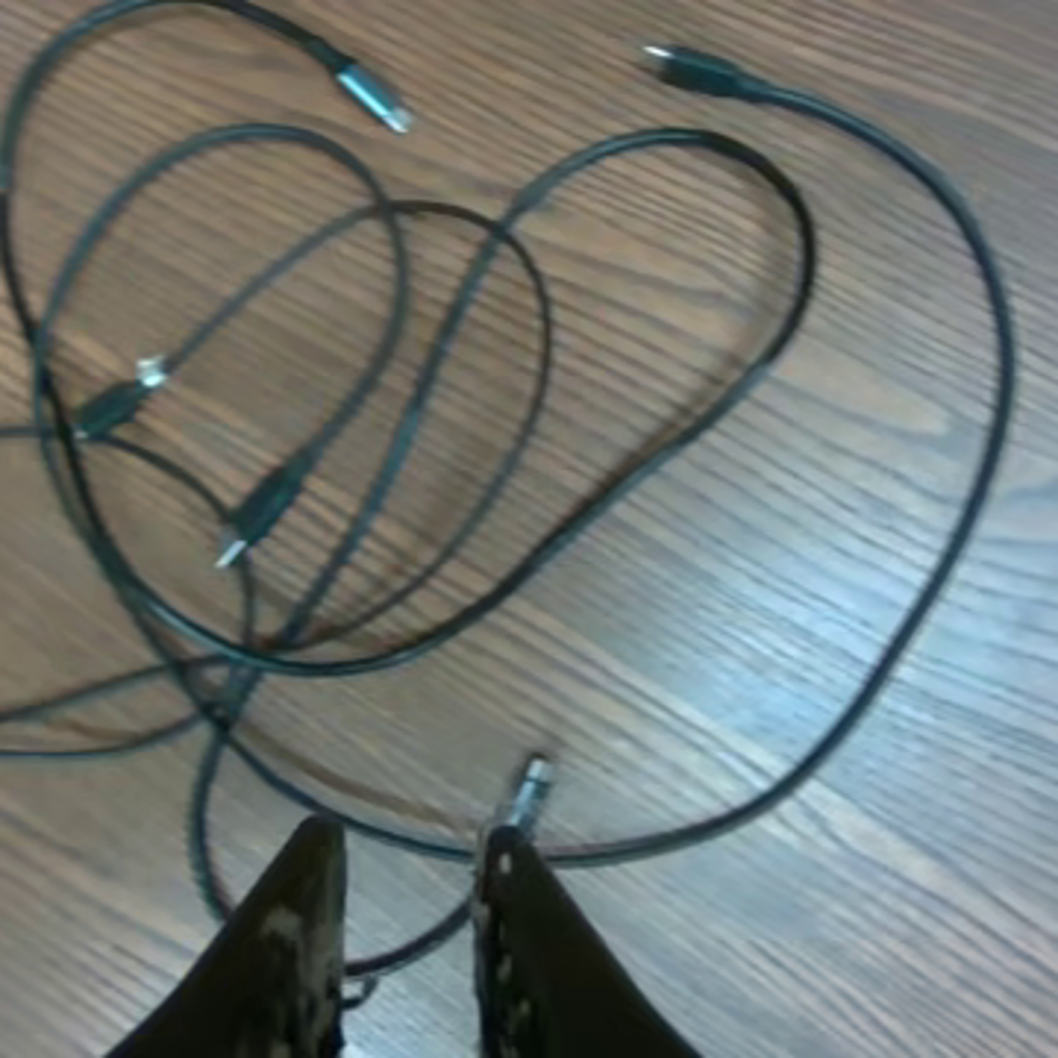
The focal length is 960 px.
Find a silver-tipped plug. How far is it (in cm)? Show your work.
Pixel: (362, 83)
Opposite edges: (347, 68), (407, 128)
Apparent size = √((407 - 347)² + (128 - 68)²) = 85 px
True size ≈ 3.0 cm
Depth = focal length × true size / apparent size = 960 × 3.0 / 85 = 33.9 cm
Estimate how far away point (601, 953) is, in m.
0.067
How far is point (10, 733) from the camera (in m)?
0.354
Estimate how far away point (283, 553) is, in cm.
33.8
